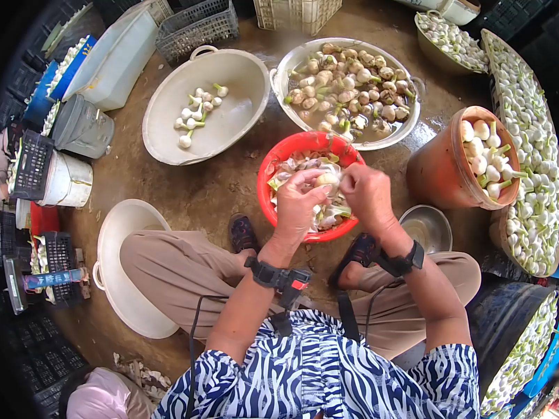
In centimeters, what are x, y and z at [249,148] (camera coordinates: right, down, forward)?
(-12.3, -23.8, 81.3)

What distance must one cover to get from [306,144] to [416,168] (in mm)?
423

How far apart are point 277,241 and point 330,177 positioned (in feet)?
0.441

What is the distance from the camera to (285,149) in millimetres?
555

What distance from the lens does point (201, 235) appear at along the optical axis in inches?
25.33

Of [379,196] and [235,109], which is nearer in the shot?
[379,196]

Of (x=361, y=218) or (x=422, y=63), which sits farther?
(x=422, y=63)

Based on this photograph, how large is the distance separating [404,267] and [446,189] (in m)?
0.405

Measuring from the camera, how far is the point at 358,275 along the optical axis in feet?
1.933

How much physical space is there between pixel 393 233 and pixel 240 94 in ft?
2.754

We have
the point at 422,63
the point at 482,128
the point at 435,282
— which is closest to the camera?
the point at 435,282

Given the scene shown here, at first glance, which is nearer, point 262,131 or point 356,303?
point 356,303

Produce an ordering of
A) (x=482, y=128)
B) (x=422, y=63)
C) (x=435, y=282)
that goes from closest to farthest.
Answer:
(x=435, y=282)
(x=482, y=128)
(x=422, y=63)

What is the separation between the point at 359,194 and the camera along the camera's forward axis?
301 millimetres

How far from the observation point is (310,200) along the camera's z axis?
0.330 metres

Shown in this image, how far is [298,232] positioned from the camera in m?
0.332

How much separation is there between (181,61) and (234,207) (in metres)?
0.895

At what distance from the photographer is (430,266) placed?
0.278 m

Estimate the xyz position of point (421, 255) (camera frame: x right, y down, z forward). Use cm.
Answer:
(22.5, 7.4, 28.2)

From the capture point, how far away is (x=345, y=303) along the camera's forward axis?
49.2 cm

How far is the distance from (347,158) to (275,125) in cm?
39.7

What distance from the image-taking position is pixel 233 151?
31.57 inches

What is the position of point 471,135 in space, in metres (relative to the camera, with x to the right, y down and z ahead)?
(0.550, -0.230, 0.407)
